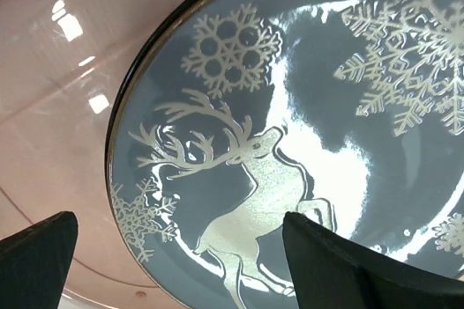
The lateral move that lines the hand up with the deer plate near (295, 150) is 6.2 cm to the right.
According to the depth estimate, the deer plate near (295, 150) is 18.6 cm from the camera.
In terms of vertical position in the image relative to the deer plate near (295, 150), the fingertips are further down.
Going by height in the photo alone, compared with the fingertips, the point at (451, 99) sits higher.
